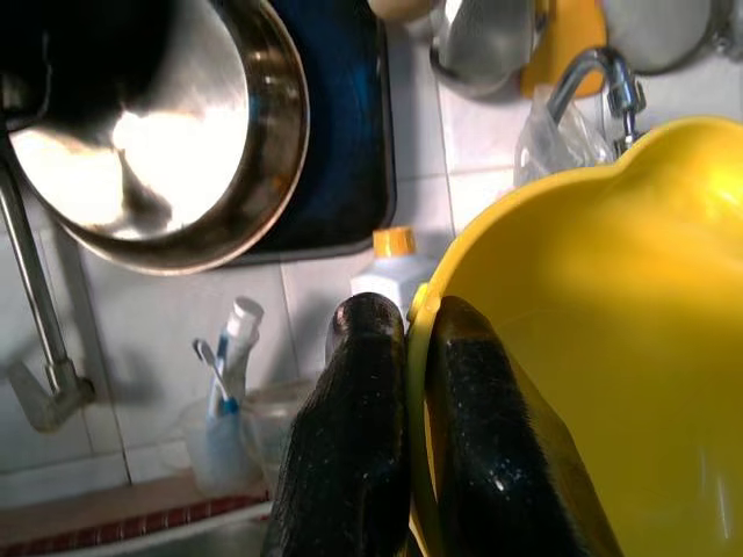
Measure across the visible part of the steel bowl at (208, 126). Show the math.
Actual size ≈ 24.7 cm
Edges: (43, 203), (305, 82)
Size in pixels = √((305 − 43)² + (203 − 82)²) = 289 px
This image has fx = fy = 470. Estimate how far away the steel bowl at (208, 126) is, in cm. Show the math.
Depth = focal length × actual size / size in pixels = 470 × 24.7 / 289 = 40.2 cm
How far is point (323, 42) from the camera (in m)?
0.420
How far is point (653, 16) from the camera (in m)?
0.508
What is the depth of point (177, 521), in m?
0.422
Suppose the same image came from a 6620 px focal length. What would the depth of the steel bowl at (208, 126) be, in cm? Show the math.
Depth = focal length × actual size / size in pixels = 6620 × 24.7 / 289 = 565.8 cm
